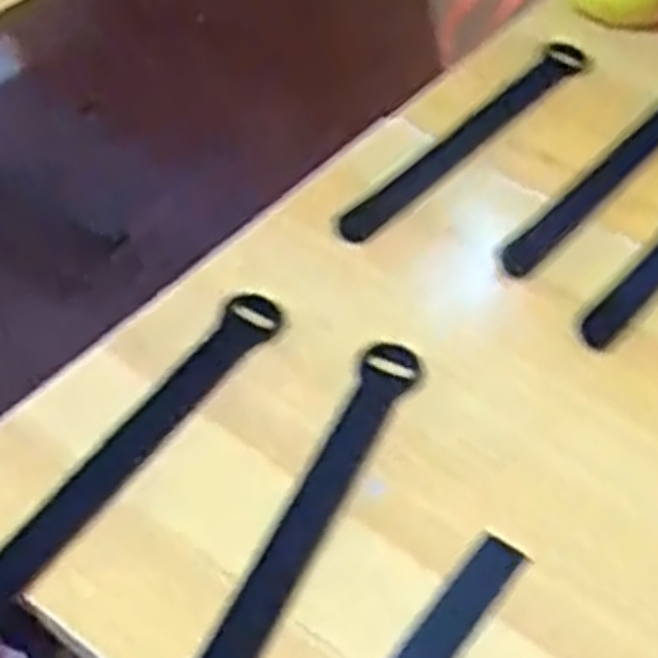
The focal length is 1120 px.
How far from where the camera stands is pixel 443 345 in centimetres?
48.1

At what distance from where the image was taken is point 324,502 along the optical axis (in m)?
0.430

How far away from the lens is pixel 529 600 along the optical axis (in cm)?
40.0

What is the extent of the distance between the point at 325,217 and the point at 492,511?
172 mm

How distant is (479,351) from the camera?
47.8 cm

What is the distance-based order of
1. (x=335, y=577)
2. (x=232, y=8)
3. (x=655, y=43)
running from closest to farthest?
(x=335, y=577) < (x=655, y=43) < (x=232, y=8)

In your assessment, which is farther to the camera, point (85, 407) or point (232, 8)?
point (232, 8)

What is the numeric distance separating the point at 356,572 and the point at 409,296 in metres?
0.141

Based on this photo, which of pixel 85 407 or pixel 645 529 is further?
pixel 85 407

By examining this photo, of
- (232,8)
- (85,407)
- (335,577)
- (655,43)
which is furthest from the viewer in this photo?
(232,8)

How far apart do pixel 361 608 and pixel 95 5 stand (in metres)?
0.497

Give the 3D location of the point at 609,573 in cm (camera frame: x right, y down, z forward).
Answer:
(10.4, 9.1, 40.9)

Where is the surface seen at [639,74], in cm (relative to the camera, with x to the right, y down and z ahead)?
(17.0, -14.0, 61.0)

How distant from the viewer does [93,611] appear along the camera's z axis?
1.331ft

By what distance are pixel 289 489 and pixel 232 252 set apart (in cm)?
12.8

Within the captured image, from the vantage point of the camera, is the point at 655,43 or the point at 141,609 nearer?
the point at 141,609

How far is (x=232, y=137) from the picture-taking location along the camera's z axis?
965mm

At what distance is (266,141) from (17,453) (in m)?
0.587

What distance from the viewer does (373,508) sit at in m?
0.422

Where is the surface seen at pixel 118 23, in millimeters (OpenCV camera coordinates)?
(-141, -206, 775)

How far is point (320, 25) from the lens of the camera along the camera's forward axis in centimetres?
96.5

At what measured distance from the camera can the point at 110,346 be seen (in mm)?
473

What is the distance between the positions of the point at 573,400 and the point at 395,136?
173 millimetres
